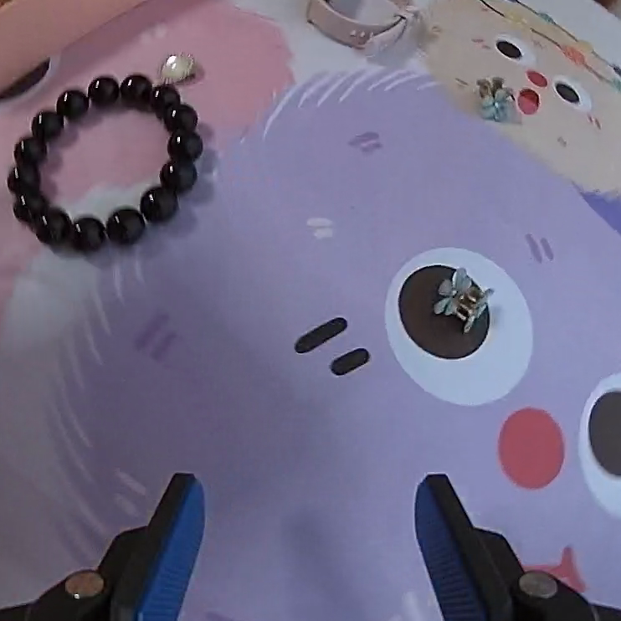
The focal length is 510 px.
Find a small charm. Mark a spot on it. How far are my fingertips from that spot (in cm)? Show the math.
Where the fingertips would meet: at (313, 493), depth ≈ 12.9 cm
Small charm: at (463, 299), depth ≈ 20.0 cm
Forward = object depth − fingertip depth = 20.0 − 12.9 = 7.1 cm
Right of the fingertips ≈ 6.1 cm
Down from the fingertips ≈ -5.8 cm
Distance = √(forward² + right² + down²) = √(7.1² + 6.1² + (-5.8)²) = 11.0 cm
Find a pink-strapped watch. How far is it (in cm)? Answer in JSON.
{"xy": [356, 34], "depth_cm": 22.9}
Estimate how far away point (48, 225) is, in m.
0.18
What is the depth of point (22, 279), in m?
0.17
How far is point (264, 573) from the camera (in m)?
0.16
